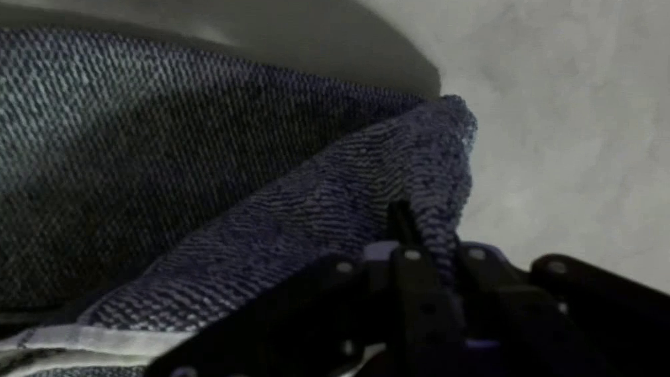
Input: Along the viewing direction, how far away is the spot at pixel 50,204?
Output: 22 cm
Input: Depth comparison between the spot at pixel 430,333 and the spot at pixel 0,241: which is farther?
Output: The spot at pixel 0,241
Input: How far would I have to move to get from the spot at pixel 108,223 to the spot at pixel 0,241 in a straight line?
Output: 4 cm
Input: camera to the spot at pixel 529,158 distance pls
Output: 35 cm
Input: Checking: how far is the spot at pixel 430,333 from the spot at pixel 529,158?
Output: 29 cm
